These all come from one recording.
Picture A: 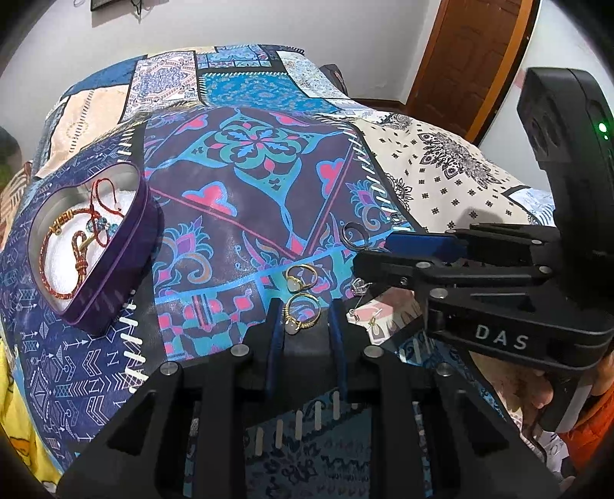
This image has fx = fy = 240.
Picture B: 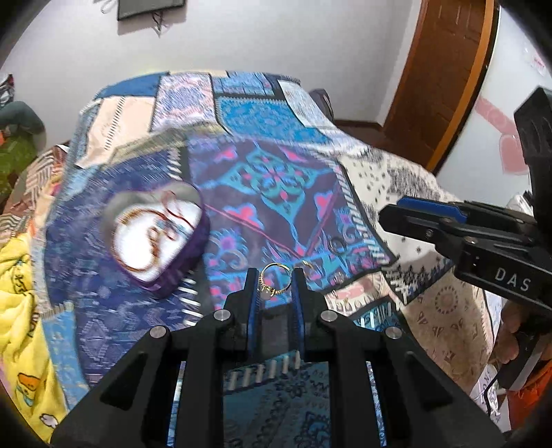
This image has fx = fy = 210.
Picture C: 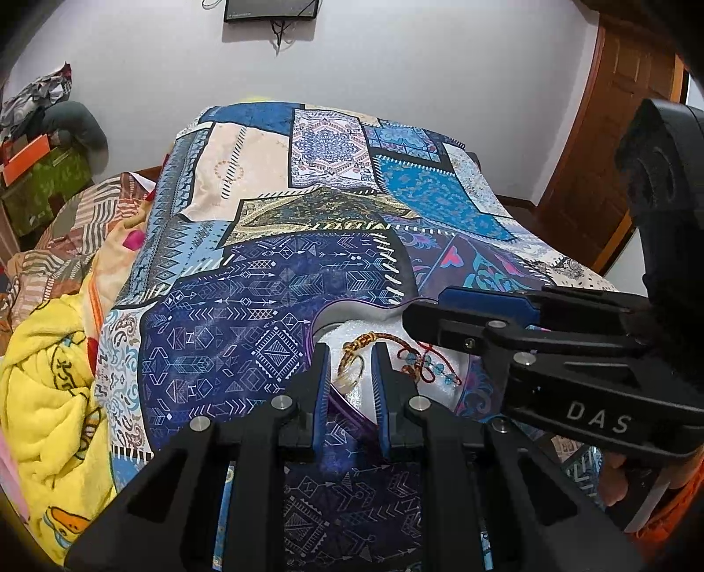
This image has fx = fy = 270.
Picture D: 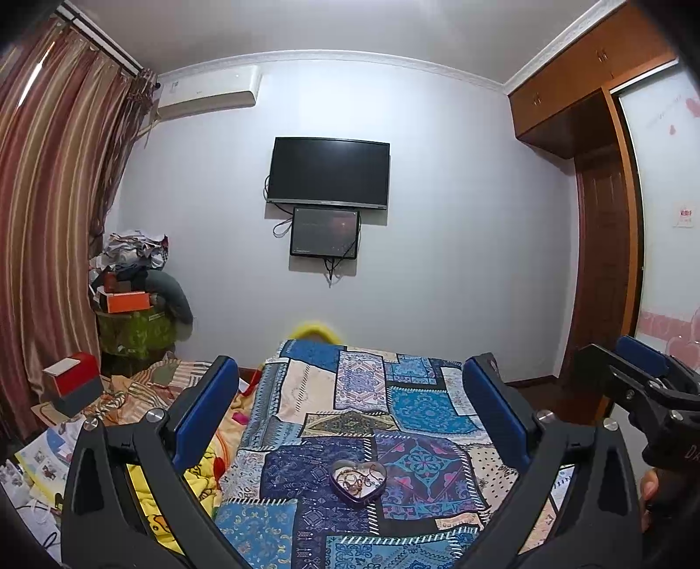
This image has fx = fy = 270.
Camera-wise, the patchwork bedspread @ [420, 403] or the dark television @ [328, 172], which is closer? The patchwork bedspread
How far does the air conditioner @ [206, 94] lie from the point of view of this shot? 136.1 centimeters
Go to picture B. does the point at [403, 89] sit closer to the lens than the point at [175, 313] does No
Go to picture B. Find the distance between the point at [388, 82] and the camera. 154.9 centimeters
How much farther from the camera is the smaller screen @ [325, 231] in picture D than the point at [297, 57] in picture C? 67.4 centimeters
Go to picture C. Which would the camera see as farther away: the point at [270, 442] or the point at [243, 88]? The point at [243, 88]
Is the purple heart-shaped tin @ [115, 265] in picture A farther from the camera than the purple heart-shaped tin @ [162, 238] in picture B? No
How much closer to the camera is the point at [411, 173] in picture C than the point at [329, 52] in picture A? 62.6 centimeters
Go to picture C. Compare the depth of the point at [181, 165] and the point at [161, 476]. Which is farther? The point at [181, 165]
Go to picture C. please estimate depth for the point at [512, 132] 137.3 centimeters
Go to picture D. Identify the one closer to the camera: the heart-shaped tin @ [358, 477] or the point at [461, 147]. The heart-shaped tin @ [358, 477]
